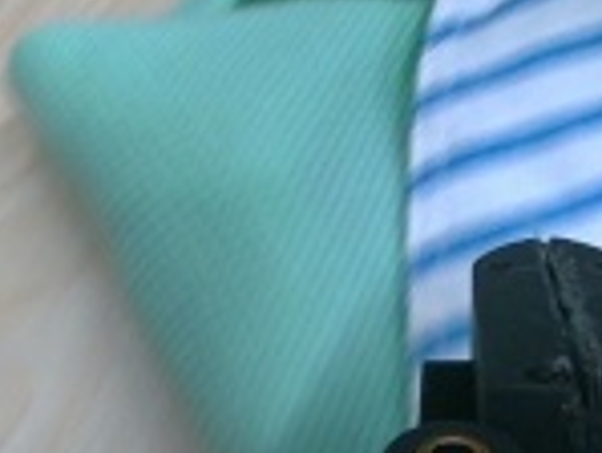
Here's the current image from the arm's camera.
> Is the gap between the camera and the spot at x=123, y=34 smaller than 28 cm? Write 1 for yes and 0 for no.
1
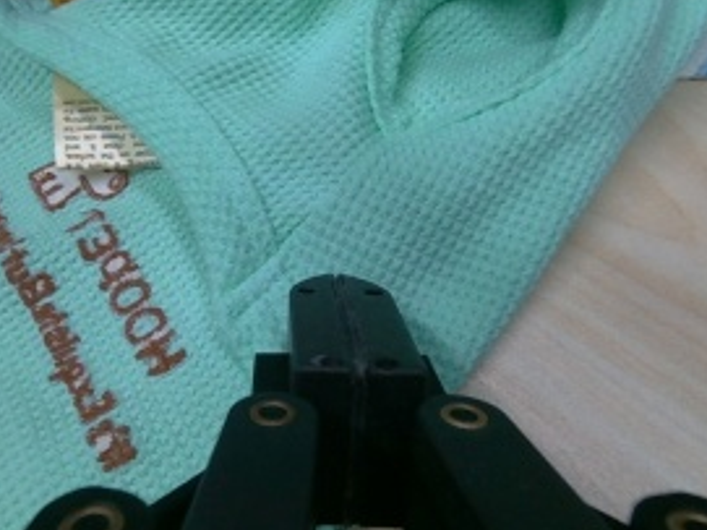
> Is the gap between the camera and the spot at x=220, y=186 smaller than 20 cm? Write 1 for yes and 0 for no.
1
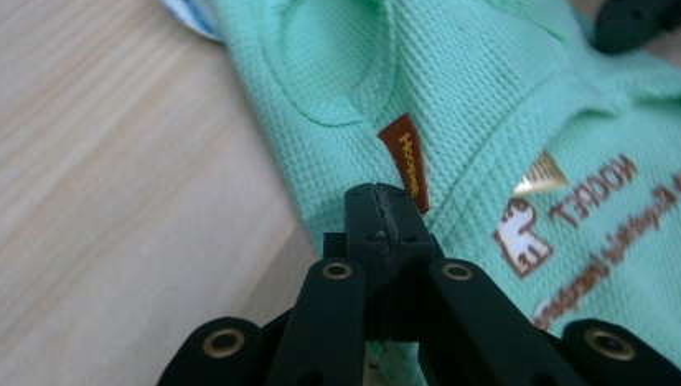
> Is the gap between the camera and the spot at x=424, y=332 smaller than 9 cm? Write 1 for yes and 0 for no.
1
